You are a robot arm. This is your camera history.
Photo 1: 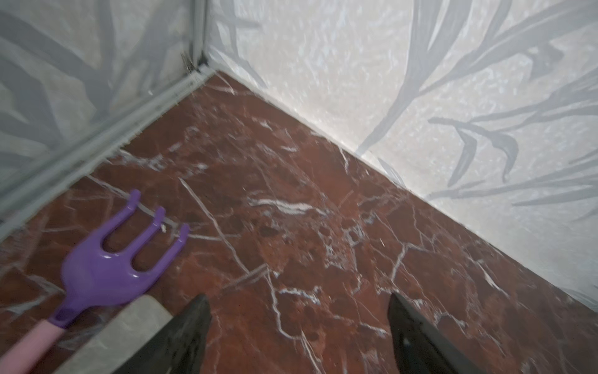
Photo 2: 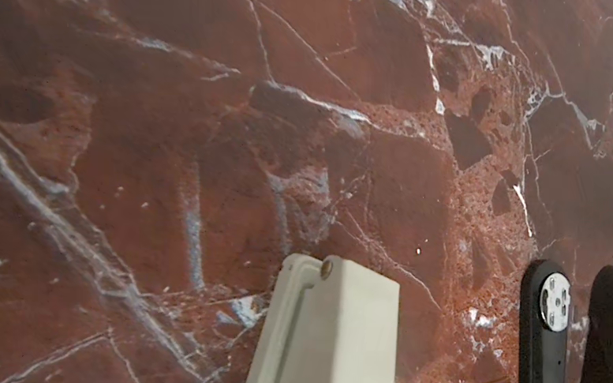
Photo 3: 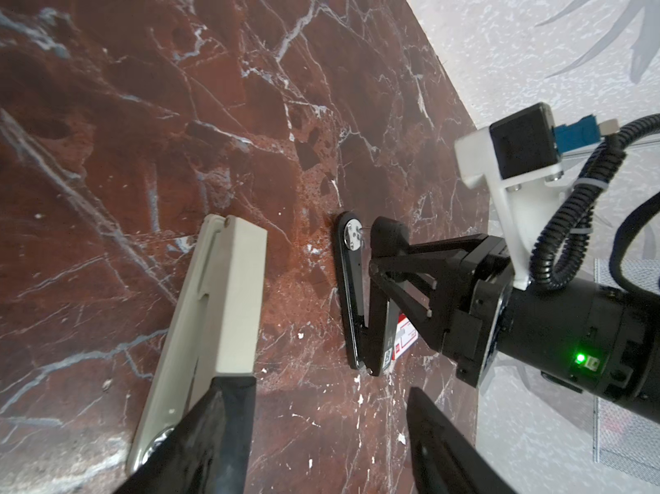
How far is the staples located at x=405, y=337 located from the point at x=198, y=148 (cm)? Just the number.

32.1

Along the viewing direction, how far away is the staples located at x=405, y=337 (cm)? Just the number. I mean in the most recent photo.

37.4

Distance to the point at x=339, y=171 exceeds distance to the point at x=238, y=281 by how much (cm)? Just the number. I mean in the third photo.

13.0

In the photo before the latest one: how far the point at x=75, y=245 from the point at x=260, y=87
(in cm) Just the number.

7.5

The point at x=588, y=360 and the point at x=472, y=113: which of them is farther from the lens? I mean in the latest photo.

point at x=472, y=113

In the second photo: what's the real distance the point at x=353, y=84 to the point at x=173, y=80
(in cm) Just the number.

6.7

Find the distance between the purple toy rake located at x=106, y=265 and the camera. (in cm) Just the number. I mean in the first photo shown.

19.2

